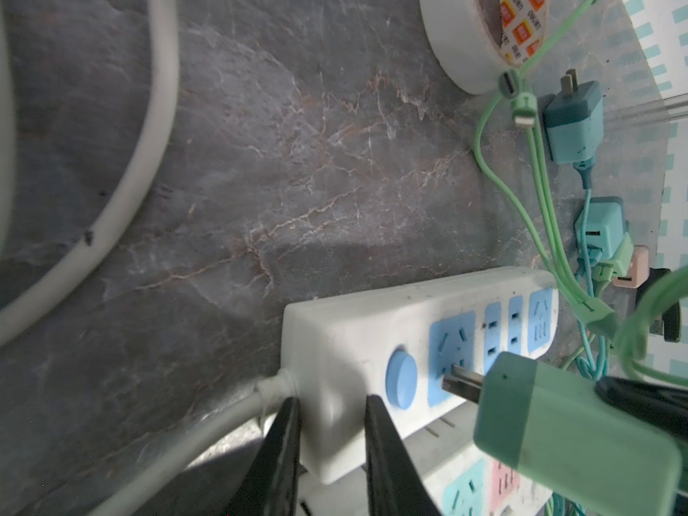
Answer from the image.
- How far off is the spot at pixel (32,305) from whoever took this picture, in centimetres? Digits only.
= 6.5
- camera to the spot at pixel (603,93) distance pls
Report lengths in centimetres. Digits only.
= 31.9
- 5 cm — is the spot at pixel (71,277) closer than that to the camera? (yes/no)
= No.
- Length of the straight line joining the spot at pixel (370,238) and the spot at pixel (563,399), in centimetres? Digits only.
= 8.7
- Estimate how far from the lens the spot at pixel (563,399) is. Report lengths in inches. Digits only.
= 4.0
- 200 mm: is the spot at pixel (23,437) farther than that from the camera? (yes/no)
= No.
